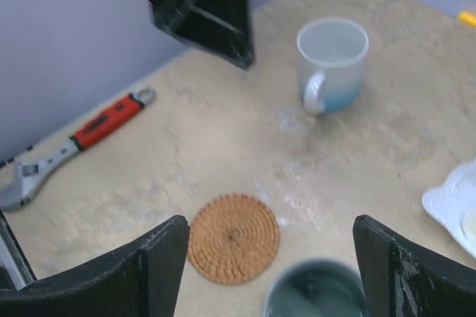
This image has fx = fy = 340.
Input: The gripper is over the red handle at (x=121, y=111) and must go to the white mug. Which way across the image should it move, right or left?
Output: Right
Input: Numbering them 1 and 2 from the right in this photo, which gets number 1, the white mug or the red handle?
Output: The white mug
